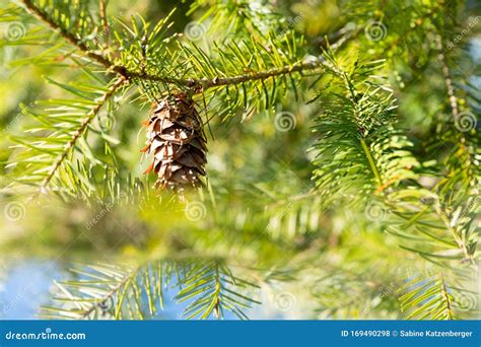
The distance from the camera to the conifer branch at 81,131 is 0.51 m.
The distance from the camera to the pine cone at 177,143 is 0.55 m.
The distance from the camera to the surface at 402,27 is 0.68 m.
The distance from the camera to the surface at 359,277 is 0.81 m.
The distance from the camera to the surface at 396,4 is 0.68 m.
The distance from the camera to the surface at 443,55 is 0.72 m.
